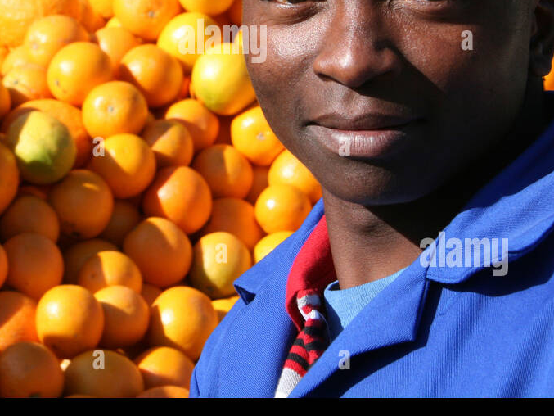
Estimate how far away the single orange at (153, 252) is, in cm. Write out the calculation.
Opposite edges: (139, 222), (181, 281)
True size ≈ 23.1 cm
Size in the image = √((181 − 139)² + (281 − 222)²) = 72 px
Focal length ≈ 990 px
Distance from the camera = focal length × true size ÷ size in the image = 990 × 23.1 ÷ 72 = 317.6 cm
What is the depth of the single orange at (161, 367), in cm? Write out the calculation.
Opposite edges: (137, 365), (194, 365)
True size ≈ 16.4 cm
Size in the image = 194 − 137 = 57 px
Distance from the camera = focal length × true size ÷ size in the image = 990 × 16.4 ÷ 57 = 284.8 cm
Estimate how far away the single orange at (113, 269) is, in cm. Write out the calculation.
Opposite edges: (77, 278), (142, 278)
True size ≈ 20.1 cm
Size in the image = 142 − 77 = 65 px
Distance from the camera = focal length × true size ÷ size in the image = 990 × 20.1 ÷ 65 = 306.1 cm
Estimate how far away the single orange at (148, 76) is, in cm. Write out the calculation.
Opposite edges: (130, 49), (177, 99)
True size ≈ 24.4 cm
Size in the image = √((177 − 130)² + (99 − 49)²) = 69 px
Distance from the camera = focal length × true size ÷ size in the image = 990 × 24.4 ÷ 69 = 350.1 cm
